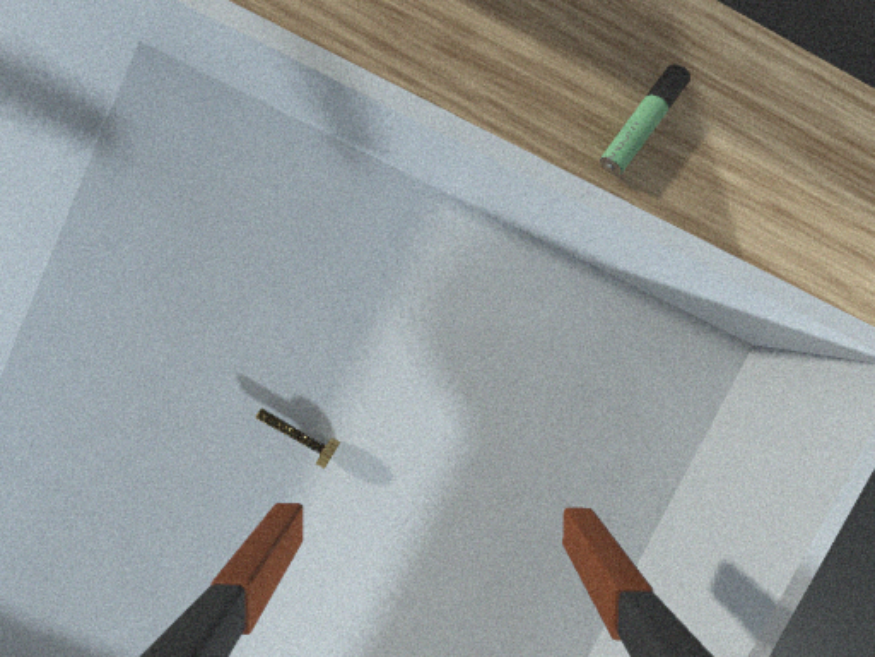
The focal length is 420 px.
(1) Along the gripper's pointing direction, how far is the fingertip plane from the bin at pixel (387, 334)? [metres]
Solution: 0.062
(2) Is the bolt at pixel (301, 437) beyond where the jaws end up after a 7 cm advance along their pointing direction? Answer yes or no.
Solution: no
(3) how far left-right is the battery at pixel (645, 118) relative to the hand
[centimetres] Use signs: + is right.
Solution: 8.1
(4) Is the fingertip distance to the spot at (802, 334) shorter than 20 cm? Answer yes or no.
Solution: yes
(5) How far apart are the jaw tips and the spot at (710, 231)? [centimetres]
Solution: 16.1
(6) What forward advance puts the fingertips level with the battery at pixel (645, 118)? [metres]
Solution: 0.054
